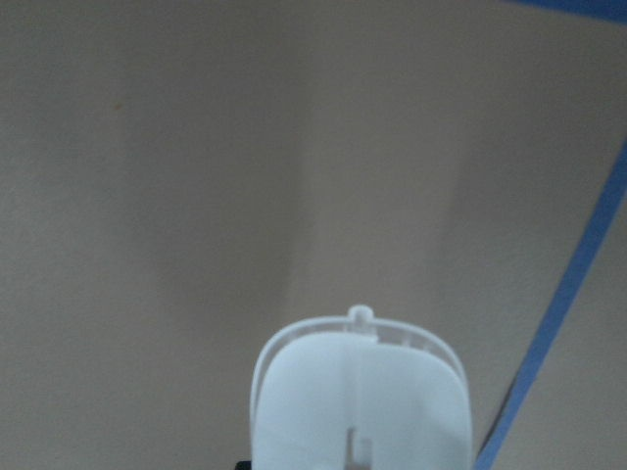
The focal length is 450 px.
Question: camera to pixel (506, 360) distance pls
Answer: around 23.3 centimeters

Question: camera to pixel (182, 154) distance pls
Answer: around 18.7 centimeters

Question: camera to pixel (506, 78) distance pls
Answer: around 17.5 centimeters

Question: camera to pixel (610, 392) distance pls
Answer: around 24.2 centimeters

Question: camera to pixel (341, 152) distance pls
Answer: around 18.7 centimeters

